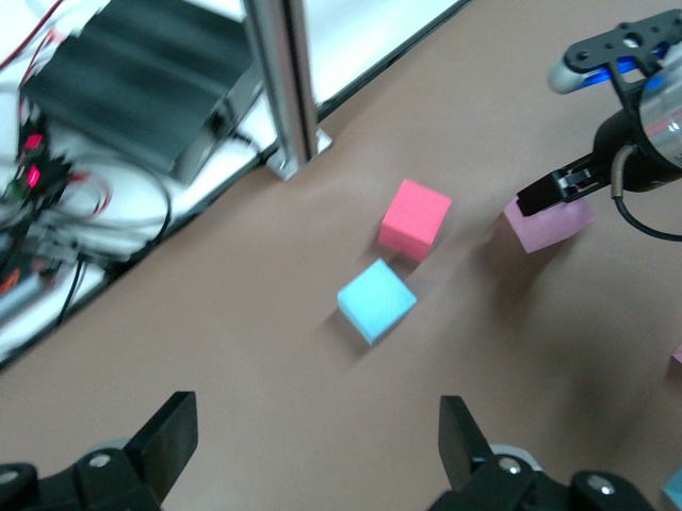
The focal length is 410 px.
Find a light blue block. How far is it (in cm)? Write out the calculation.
Position in the image: (375, 300)
Edges: (351, 322), (400, 279)
Apparent size = √((400 - 351)² + (322 - 279)²) = 65 px
Physical size ≈ 6.8 cm
Distance = focal length · physical size / apparent size = 410 · 6.8 / 65 = 42.9 cm
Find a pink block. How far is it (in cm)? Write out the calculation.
Position in the image: (416, 215)
Edges: (399, 250), (428, 187)
Apparent size = √((428 - 399)² + (250 - 187)²) = 69 px
Physical size ≈ 8.1 cm
Distance = focal length · physical size / apparent size = 410 · 8.1 / 69 = 48.1 cm
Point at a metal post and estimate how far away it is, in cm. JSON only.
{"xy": [275, 21], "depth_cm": 32.7}
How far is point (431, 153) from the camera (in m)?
0.55
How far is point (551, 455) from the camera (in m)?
0.44
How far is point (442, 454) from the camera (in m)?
0.15
